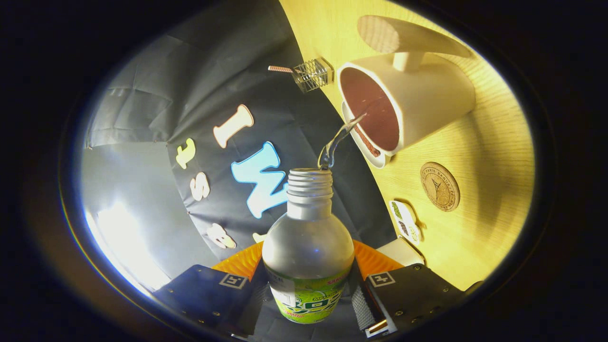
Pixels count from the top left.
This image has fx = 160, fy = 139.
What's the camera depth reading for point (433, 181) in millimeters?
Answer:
158 mm
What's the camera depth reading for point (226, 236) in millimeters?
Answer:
819 mm
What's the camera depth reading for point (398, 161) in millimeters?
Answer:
253 mm
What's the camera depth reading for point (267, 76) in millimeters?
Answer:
640 mm
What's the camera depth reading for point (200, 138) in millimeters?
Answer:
779 mm
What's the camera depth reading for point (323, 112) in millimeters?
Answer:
616 mm
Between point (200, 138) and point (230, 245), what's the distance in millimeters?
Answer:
808 mm
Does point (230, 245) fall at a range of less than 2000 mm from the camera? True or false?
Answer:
true
